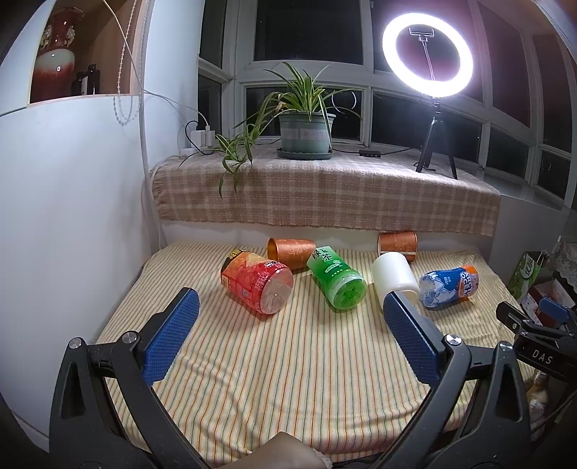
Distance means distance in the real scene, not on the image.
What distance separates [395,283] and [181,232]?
48.3 cm

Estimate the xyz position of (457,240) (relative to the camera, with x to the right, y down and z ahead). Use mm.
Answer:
(449, 31, 463)

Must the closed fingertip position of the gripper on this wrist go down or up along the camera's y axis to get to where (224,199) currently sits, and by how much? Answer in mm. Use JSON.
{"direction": "up", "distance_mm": 97}

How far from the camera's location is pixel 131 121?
0.359 meters

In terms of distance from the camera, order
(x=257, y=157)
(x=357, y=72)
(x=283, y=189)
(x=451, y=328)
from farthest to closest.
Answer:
(x=357, y=72), (x=257, y=157), (x=283, y=189), (x=451, y=328)

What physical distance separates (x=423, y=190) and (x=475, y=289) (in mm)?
239

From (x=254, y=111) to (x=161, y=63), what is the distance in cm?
71.0

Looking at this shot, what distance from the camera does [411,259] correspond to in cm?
42.7

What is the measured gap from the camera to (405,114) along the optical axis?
98.2cm

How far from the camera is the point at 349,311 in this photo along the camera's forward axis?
332 millimetres

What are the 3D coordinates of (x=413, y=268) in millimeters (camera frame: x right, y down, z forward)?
(272, 87, 427)

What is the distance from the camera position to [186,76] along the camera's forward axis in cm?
52.2

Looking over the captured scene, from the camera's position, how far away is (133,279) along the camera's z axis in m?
0.415

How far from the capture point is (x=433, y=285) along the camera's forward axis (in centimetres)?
30.3

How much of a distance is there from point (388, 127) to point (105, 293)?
1.334 meters

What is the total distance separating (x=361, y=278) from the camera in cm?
31.8

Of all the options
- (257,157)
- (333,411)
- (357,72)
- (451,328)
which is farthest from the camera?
(357,72)

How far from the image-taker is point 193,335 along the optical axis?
278mm

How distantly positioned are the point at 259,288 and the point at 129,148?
416 mm

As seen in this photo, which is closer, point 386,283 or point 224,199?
point 386,283

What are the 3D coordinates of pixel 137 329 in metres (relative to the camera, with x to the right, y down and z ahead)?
(-0.243, 0.162, 0.269)

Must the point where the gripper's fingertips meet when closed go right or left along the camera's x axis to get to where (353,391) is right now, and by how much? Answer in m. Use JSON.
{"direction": "right", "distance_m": 0.078}

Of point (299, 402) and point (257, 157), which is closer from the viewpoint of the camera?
point (299, 402)

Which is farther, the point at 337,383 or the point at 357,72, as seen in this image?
the point at 357,72

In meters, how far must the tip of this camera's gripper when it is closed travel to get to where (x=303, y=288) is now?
0.265

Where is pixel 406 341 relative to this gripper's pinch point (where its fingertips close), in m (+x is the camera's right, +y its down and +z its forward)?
(0.050, 0.013, -0.055)

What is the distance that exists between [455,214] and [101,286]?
79.8 centimetres
